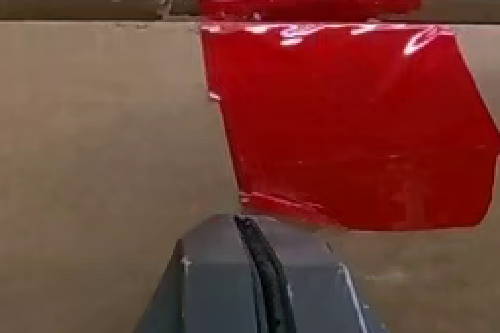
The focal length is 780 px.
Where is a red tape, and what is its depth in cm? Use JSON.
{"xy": [363, 128], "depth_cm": 11.9}
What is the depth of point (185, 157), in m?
0.112
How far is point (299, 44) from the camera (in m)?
0.127
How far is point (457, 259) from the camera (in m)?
0.107
